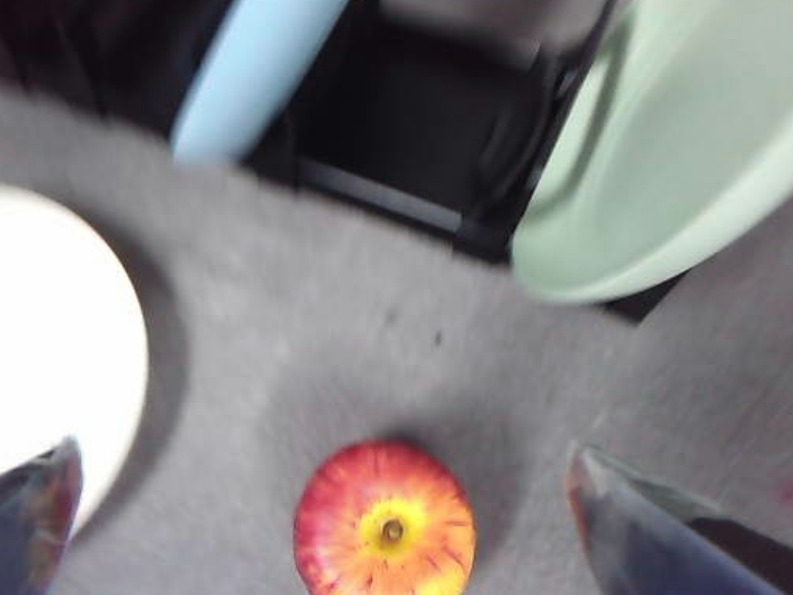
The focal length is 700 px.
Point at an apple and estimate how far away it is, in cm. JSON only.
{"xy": [383, 515], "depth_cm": 25.6}
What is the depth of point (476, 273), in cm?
34.2
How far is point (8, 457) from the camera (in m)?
0.327
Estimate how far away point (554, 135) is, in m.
0.312
